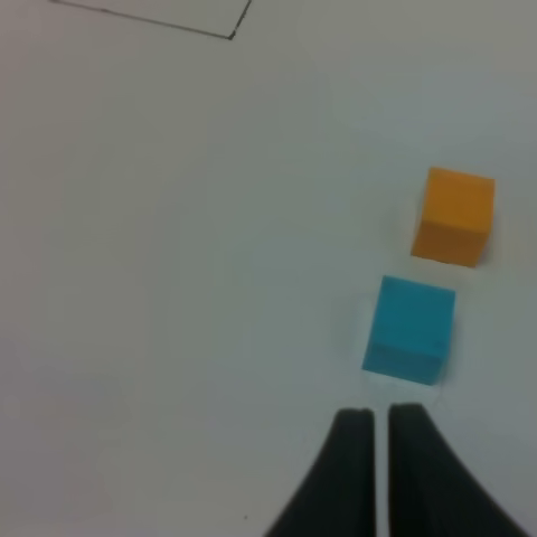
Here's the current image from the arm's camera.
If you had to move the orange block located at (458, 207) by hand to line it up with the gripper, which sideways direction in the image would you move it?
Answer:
Left
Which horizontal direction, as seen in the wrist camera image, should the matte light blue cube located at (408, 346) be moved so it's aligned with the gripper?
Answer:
Left
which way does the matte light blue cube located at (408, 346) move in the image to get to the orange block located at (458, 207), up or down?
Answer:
Up
